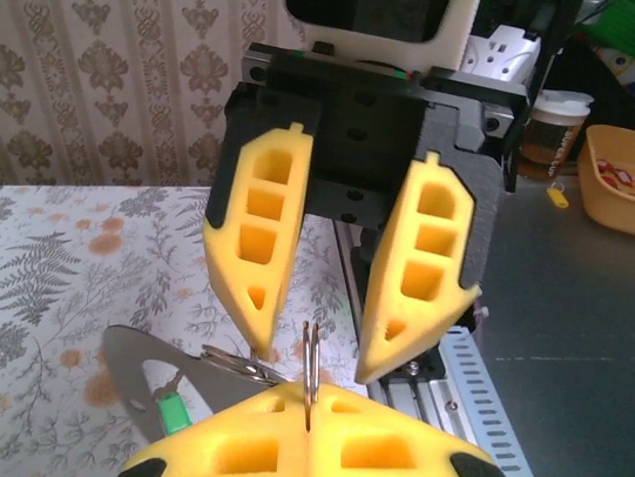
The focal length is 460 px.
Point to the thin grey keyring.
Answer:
(309, 361)

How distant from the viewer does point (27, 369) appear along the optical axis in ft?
1.437

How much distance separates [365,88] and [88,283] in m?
0.493

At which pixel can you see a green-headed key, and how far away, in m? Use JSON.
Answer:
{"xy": [169, 411], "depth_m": 0.412}

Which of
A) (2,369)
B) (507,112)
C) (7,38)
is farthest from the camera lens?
(7,38)

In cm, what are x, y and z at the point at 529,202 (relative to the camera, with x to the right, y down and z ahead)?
(33.7, -5.7, 73.8)

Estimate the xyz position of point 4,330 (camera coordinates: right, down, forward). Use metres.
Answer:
(-0.333, 0.098, 0.469)

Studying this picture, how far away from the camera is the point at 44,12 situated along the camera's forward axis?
0.579 m

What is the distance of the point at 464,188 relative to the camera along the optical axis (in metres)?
0.133

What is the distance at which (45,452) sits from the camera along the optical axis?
14.97 inches

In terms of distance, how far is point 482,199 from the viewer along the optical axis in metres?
0.131

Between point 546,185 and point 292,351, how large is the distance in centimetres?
54.6

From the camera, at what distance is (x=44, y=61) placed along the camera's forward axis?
24.31 inches

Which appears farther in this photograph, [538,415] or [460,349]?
[460,349]

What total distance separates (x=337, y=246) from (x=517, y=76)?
0.297 m

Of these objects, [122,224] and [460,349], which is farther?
[122,224]

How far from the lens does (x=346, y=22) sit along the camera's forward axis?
0.123 metres

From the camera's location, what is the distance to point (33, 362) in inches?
17.49

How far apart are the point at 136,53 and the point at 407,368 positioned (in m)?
0.543

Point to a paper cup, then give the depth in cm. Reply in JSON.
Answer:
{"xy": [558, 132], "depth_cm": 73.6}
